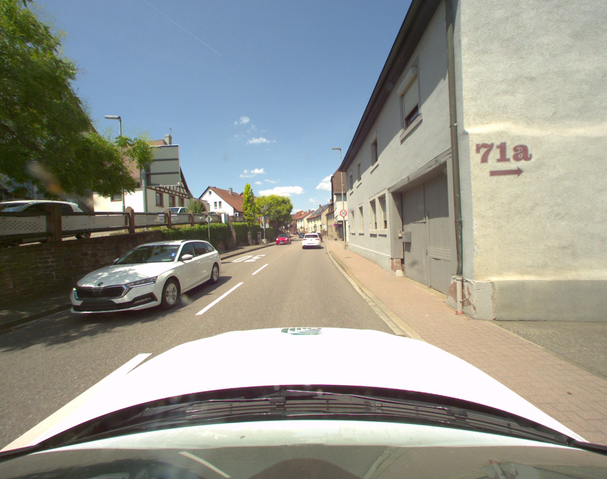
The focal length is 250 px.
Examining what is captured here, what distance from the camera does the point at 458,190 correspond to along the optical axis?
4.56 meters

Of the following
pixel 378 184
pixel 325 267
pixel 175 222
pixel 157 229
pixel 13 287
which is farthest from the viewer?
pixel 175 222

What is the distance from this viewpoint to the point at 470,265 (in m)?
4.38

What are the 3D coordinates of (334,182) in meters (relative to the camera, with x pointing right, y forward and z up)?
(4.50, 36.87, 8.43)

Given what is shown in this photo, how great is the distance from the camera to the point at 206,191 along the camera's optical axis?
4924 centimetres

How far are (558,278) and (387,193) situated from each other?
16.9ft

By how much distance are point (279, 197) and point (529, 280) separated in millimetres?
45676

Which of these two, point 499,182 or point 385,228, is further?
point 385,228

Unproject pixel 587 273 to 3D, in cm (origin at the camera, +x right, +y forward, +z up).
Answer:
(470, 426, -55)

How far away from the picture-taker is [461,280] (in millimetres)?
4591

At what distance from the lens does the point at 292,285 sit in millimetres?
7436

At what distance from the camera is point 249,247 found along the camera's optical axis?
2679 cm

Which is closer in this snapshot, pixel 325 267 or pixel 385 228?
pixel 385 228

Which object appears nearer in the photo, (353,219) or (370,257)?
(370,257)

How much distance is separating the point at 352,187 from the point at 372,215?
4621 mm

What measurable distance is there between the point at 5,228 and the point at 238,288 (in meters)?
6.23

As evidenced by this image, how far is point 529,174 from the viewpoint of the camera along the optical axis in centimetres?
424

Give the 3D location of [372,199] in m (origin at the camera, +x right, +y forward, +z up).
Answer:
(3.00, 10.91, 1.72)

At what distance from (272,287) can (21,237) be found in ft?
23.7

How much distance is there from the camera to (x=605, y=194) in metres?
4.26

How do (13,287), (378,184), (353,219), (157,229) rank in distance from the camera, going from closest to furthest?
1. (13,287)
2. (378,184)
3. (157,229)
4. (353,219)

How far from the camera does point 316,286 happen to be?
7.32 meters

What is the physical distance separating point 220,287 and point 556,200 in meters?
7.65
